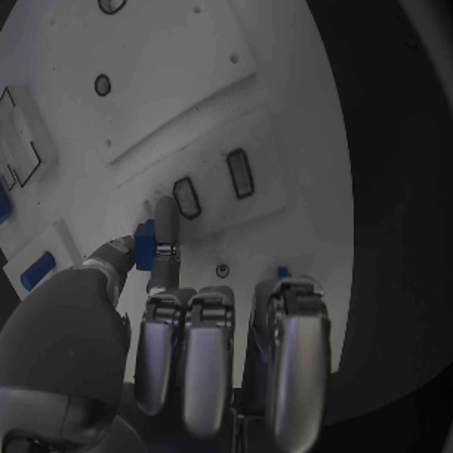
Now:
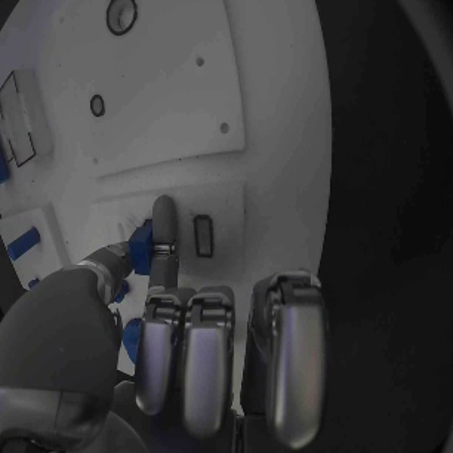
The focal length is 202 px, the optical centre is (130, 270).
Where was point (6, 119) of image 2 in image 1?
[3, 145]
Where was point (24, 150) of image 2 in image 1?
[26, 168]
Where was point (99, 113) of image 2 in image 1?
[105, 92]
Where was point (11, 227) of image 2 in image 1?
[18, 263]
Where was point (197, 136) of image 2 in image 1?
[210, 76]
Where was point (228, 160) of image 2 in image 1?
[243, 92]
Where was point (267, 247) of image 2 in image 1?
[300, 166]
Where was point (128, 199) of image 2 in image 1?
[150, 169]
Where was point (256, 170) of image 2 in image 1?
[270, 93]
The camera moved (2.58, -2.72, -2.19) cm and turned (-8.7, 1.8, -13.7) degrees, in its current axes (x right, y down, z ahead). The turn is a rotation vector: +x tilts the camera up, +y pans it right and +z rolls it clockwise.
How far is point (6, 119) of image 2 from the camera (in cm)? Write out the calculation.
In image 1: (3, 145)
Lens distortion: too large to triangulate
Depth: about 15.9 cm
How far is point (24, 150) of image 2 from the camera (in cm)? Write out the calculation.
In image 1: (26, 168)
Lens distortion: too large to triangulate
Depth: about 15.8 cm
